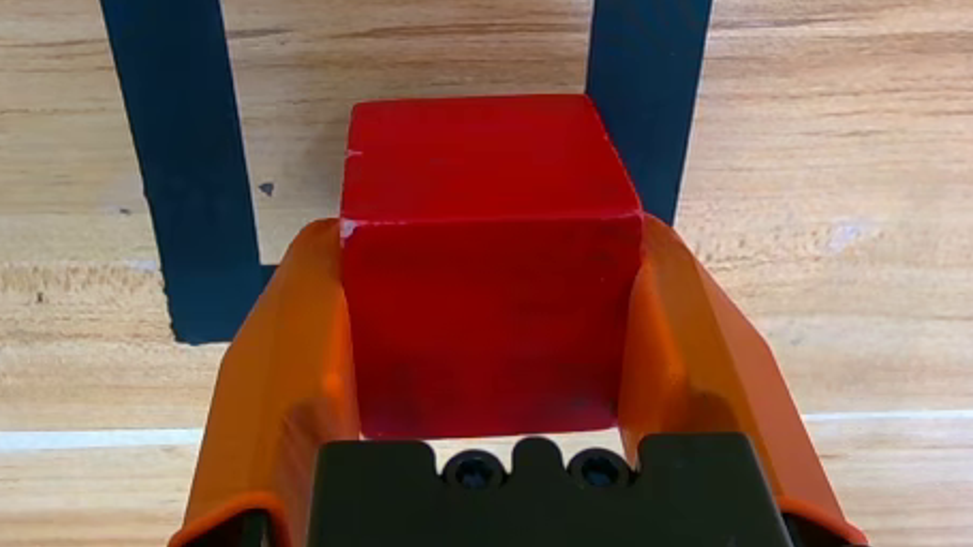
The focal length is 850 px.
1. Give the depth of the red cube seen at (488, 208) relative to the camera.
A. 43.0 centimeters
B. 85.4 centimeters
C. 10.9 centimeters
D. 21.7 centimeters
C. 10.9 centimeters
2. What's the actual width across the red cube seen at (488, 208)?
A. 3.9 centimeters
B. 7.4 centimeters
A. 3.9 centimeters
